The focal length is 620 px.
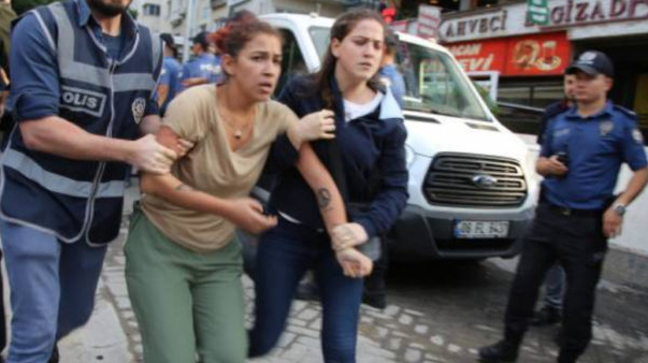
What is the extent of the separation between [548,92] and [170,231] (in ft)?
55.3

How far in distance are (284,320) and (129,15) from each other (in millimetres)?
1416

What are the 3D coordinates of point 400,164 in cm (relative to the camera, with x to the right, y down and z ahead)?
(32, -7, 267)

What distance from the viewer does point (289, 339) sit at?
394cm

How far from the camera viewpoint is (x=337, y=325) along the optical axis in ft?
8.39

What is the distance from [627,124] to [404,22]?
17472 mm

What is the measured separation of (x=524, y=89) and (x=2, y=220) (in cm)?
1794

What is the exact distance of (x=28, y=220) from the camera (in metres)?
2.07

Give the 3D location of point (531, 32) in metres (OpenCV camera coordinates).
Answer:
(5.73, -4.12, 17.45)

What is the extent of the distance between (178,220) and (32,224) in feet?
1.68

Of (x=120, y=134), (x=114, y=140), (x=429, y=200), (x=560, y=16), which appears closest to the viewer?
(x=114, y=140)

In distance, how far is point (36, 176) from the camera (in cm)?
209

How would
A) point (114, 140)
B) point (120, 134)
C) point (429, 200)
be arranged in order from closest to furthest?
point (114, 140), point (120, 134), point (429, 200)

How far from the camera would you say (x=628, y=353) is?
14.7 feet

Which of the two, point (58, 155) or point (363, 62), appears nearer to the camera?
point (58, 155)

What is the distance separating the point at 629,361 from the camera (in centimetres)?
434

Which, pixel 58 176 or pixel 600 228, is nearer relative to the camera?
pixel 58 176

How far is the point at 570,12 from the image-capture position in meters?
16.2

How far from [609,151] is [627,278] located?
11.4 feet

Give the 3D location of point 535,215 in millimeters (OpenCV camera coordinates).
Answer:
(1329, 212, 3981)

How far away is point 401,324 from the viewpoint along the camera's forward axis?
177 inches

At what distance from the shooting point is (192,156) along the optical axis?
7.55ft
